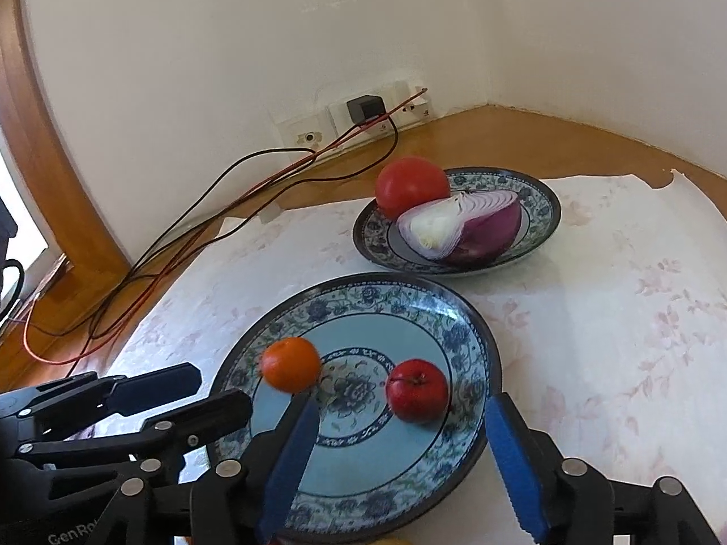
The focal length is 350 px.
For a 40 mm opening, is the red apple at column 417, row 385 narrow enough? yes
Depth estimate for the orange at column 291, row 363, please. 185 mm
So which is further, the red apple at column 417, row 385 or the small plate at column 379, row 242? the small plate
